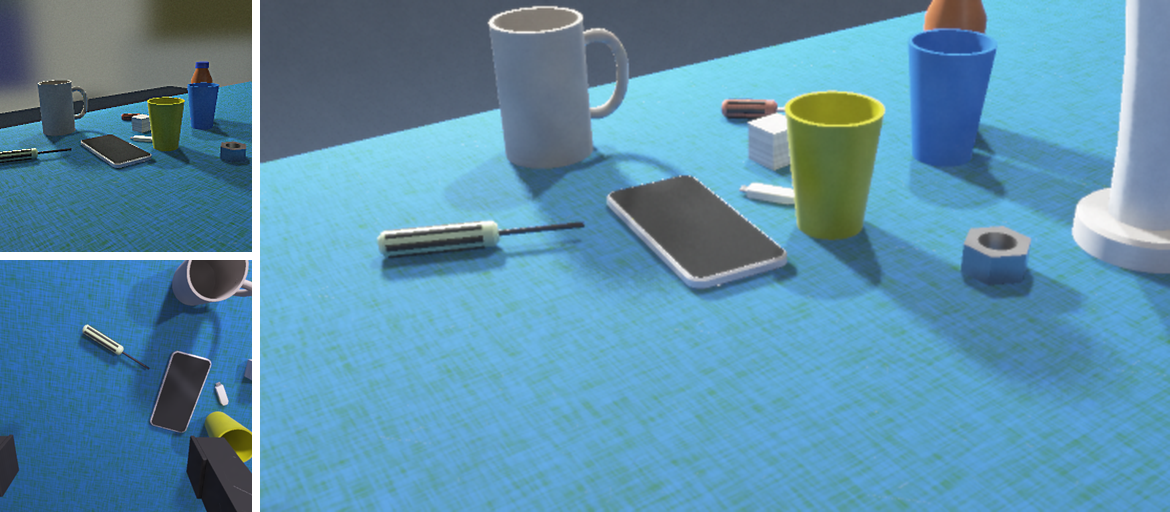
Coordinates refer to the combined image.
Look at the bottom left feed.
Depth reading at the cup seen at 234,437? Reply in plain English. About 0.424 m from the camera.
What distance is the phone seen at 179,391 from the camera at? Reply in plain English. 0.431 m.
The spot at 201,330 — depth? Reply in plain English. 0.407 m or so.
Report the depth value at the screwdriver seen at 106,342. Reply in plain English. Depth: 0.400 m.
